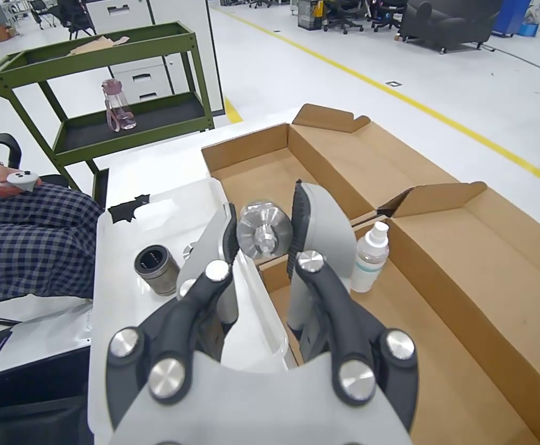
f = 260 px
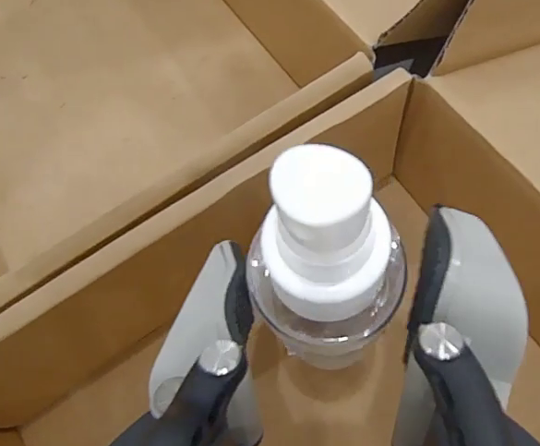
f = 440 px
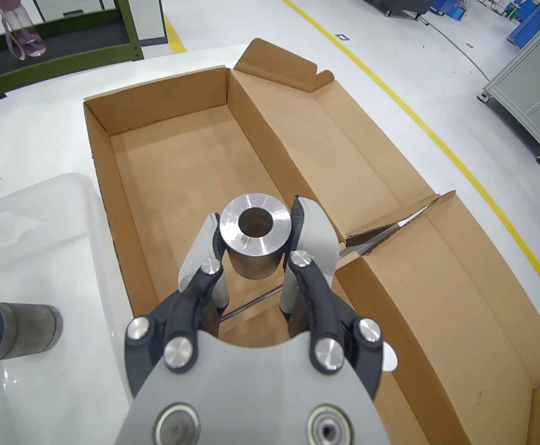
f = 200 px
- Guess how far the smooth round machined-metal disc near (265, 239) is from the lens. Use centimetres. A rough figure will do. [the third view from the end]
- It's about 11 cm away.
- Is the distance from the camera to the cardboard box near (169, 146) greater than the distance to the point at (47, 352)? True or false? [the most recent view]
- True
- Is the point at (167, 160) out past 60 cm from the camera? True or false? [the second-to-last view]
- False
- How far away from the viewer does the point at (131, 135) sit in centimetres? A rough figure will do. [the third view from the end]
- 100 cm, roughly.
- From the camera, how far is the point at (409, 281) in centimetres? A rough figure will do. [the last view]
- Its depth is about 22 cm.
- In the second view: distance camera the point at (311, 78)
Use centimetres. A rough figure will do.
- It's 22 cm away.
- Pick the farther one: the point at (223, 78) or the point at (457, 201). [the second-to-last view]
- The point at (223, 78) is farther.
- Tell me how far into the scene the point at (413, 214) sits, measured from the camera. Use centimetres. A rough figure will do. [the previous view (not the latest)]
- Looks like 21 cm.
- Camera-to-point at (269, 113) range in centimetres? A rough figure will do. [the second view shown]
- 16 cm or so.
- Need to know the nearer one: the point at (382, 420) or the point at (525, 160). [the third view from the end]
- It looks like the point at (382, 420) is nearer.
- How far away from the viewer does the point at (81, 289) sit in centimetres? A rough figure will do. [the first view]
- That's 70 cm.
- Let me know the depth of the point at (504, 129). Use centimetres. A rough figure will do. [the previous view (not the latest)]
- The depth is 15 cm.
